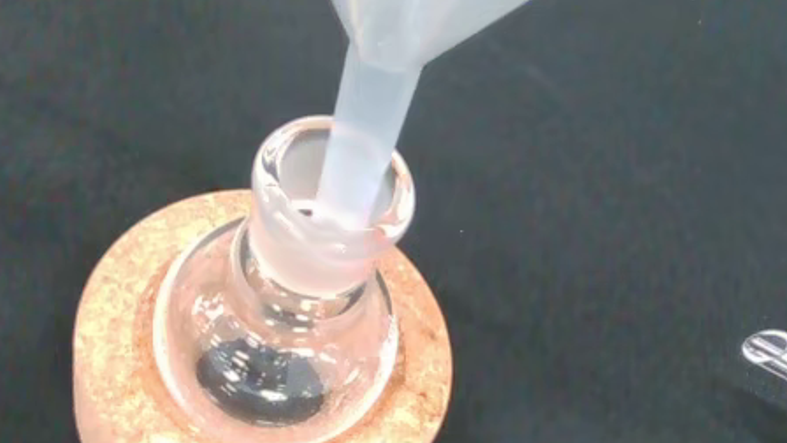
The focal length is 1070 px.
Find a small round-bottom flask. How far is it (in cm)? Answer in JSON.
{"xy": [274, 326], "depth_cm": 20.5}
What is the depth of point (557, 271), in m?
0.297
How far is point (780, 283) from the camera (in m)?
0.324
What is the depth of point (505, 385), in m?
0.274
